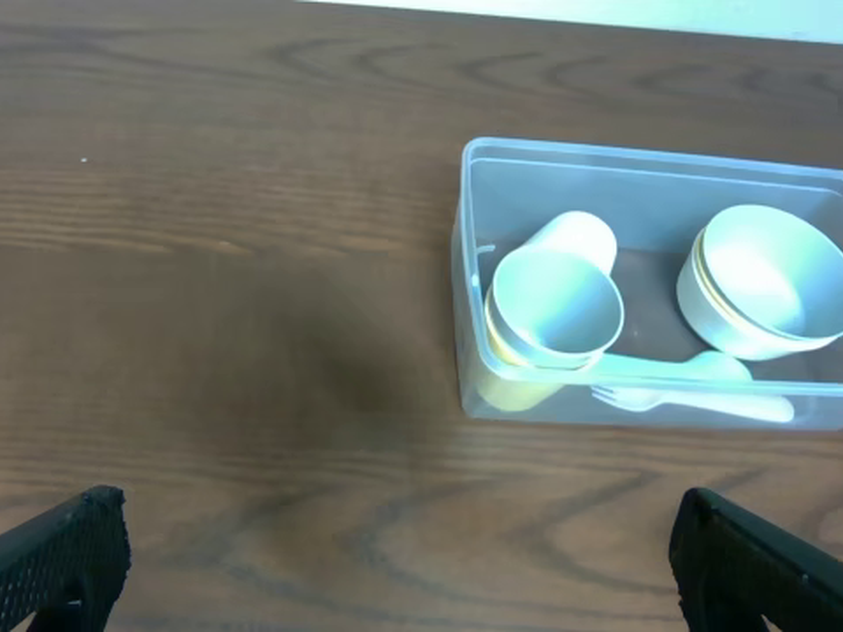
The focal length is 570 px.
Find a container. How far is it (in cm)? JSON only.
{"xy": [655, 192], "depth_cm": 43.4}
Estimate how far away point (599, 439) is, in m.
0.402
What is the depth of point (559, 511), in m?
0.373
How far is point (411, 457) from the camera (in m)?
0.381
